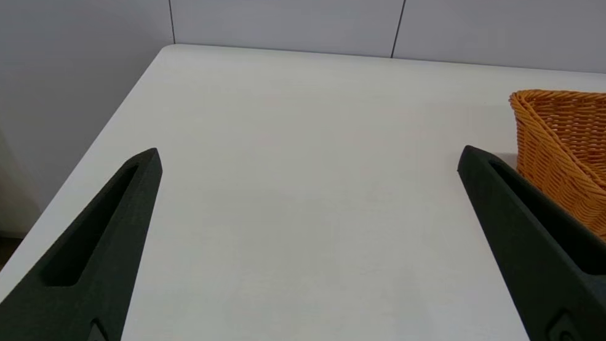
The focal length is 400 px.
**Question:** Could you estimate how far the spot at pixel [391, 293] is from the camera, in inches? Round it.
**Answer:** roughly 13 inches

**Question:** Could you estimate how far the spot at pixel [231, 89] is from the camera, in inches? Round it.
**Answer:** roughly 22 inches

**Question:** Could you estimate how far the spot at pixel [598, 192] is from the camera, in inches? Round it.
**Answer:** roughly 13 inches

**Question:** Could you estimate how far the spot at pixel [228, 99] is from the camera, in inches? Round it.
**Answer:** roughly 21 inches

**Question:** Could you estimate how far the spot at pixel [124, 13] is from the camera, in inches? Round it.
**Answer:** roughly 25 inches

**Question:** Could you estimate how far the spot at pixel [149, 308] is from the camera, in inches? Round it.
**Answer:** roughly 12 inches

